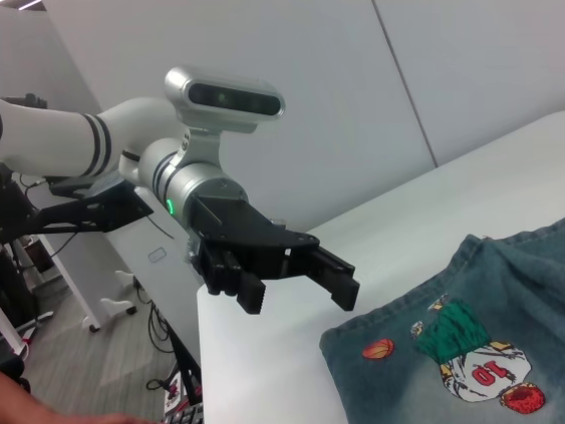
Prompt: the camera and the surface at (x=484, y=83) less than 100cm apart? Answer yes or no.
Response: yes

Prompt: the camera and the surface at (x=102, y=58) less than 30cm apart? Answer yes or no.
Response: no

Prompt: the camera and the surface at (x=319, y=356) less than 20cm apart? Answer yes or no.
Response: no

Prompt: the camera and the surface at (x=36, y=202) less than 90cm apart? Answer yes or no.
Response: no

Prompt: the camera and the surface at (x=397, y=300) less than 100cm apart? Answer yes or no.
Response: yes

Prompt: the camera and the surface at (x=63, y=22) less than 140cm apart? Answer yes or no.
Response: yes

